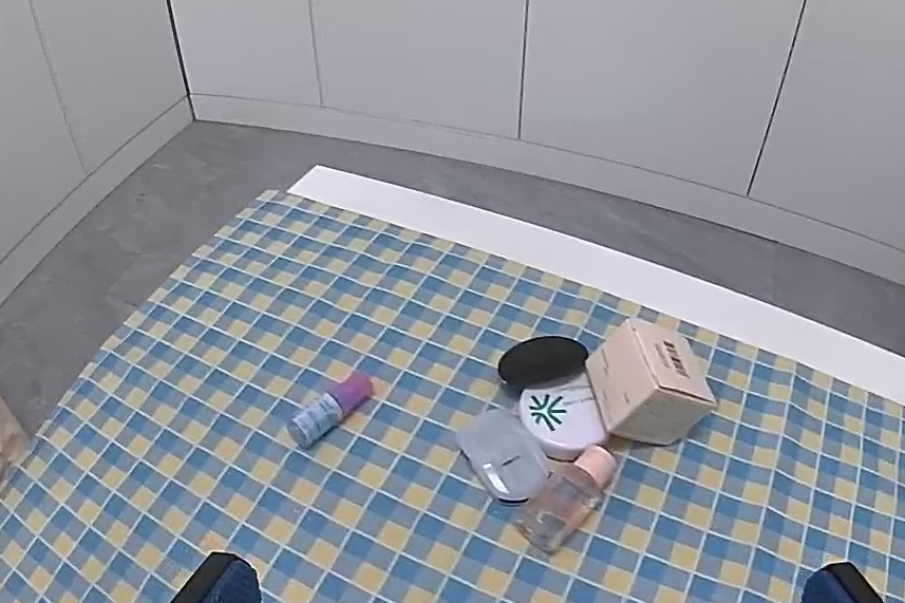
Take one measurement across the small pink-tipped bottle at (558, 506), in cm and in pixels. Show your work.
Actual size ≈ 6.4 cm
Opposite edges: (528, 539), (609, 453)
Size in the image = √((609 − 528)² + (539 − 453)²) = 118 px
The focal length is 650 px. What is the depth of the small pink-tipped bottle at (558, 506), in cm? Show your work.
Depth = focal length × actual size / size in the image = 650 × 6.4 / 118 = 35.3 cm
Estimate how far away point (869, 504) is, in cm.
36.0
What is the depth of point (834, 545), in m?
0.342
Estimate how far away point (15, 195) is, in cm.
99.1
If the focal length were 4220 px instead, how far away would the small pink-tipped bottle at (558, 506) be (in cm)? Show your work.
Depth = focal length × actual size / size in the image = 4220 × 6.4 / 118 = 228.9 cm
